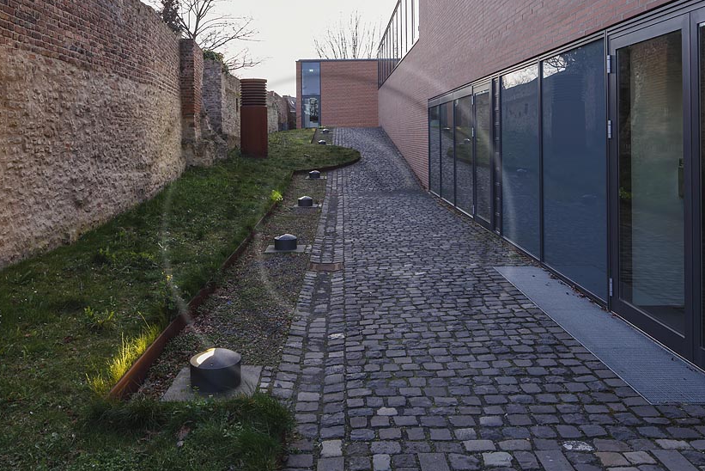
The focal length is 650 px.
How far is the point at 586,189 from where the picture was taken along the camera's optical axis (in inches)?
254

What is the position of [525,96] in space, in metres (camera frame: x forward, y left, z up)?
(8.43, -2.22, 1.79)

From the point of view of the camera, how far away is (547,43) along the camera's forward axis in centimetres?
738

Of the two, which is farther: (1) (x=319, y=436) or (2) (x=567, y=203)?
(2) (x=567, y=203)

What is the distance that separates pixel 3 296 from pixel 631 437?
4.86 meters

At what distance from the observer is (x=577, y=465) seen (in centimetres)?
325

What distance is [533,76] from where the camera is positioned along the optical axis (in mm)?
8046

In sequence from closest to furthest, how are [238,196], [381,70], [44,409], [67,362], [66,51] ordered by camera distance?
[44,409] → [67,362] → [66,51] → [238,196] → [381,70]

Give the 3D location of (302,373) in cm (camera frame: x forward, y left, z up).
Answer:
(467, 36, -100)

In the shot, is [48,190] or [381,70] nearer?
[48,190]

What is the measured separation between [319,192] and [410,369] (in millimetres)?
11994

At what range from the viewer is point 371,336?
214 inches

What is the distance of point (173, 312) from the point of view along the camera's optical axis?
5592mm

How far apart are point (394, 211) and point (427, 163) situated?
431cm

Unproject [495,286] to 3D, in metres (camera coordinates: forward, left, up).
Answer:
(7.05, -1.54, -0.55)

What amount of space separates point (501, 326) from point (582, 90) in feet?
8.38

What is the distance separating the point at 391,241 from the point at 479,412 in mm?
6141

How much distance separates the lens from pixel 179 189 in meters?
12.4

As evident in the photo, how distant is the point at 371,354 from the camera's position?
16.3ft

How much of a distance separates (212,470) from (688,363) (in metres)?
3.39

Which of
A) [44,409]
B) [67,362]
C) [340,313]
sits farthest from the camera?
[340,313]

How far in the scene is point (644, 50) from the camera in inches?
203

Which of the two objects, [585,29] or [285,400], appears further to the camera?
[585,29]
